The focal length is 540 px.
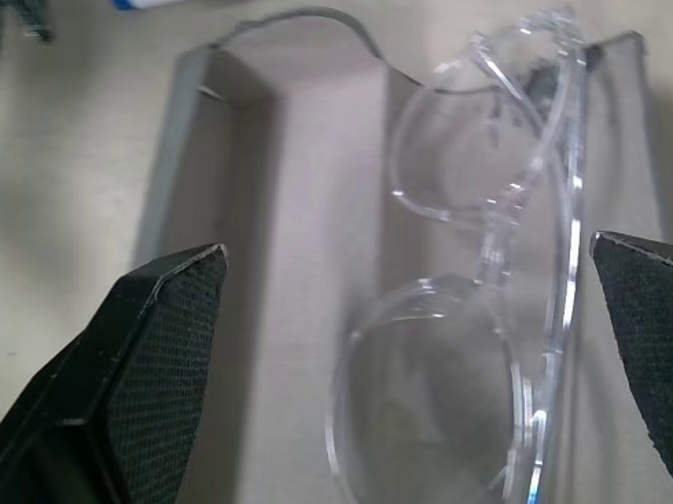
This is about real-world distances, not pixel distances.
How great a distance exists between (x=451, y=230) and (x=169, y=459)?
0.092 m

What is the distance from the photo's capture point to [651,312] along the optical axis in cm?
8.1

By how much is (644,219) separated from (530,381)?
49 millimetres

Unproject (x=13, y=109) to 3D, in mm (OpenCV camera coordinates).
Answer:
(-120, -53, 203)

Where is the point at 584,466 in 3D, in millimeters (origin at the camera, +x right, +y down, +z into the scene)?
(56, 48, 121)

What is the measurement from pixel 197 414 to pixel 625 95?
129 millimetres

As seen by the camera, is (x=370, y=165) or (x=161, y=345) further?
(x=370, y=165)

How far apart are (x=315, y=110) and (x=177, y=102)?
4.0 centimetres

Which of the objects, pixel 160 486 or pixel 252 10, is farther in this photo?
pixel 252 10

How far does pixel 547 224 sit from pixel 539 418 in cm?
4.7

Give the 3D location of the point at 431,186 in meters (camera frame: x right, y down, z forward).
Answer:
(0.026, -0.018, 0.147)

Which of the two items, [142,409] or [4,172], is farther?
[4,172]

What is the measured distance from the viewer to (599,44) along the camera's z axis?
14.4 centimetres

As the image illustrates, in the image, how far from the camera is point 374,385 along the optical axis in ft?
0.444

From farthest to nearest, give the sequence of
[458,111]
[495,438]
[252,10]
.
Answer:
1. [252,10]
2. [458,111]
3. [495,438]

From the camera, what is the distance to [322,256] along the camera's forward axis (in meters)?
0.151

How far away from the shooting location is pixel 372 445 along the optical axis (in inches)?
5.17

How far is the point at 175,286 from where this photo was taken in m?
0.078

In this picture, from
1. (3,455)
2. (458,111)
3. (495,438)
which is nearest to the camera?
(3,455)

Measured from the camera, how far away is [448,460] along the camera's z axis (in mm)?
127

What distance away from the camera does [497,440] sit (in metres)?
0.126

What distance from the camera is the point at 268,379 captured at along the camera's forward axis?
0.145 metres

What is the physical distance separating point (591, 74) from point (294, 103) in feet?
0.281
